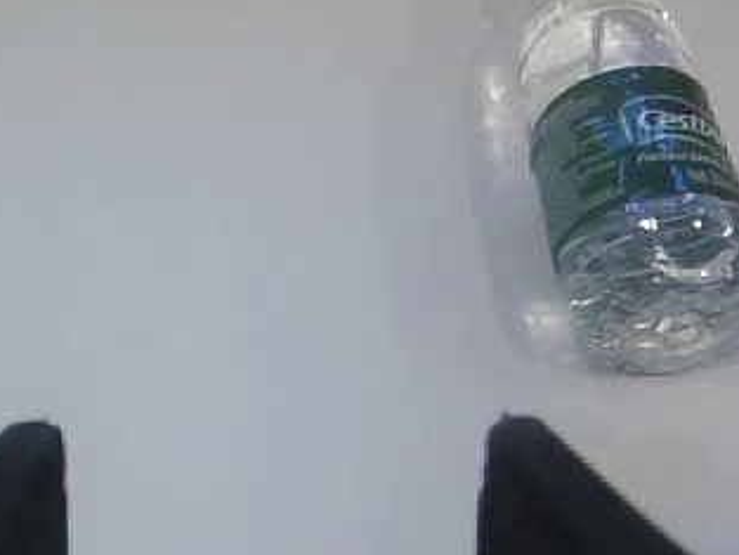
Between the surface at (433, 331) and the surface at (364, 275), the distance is 0.032 metres.
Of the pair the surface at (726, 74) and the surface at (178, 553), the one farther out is the surface at (726, 74).
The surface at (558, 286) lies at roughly 0.405 metres from the camera.
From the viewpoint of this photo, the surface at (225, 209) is 0.424 metres away.
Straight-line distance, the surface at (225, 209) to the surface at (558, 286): 0.121 metres.
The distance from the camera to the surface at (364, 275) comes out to 0.408 metres.
